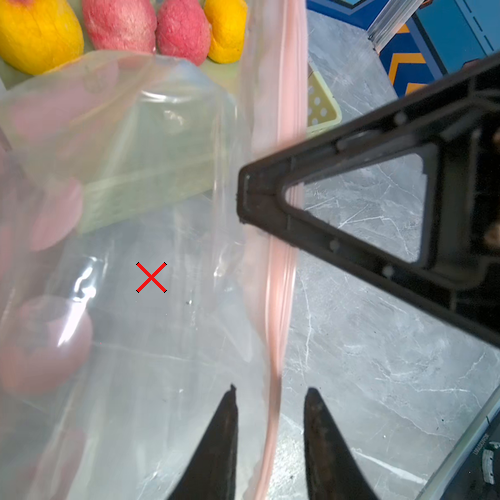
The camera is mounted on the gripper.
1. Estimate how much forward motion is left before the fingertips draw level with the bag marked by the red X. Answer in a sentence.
The axial distance from the jaws to the bag marked by the red X is 14.5 cm.
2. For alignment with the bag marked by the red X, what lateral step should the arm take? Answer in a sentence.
For the fingers to line up with the bag marked by the red X, the hand should shift 10.7 cm left.
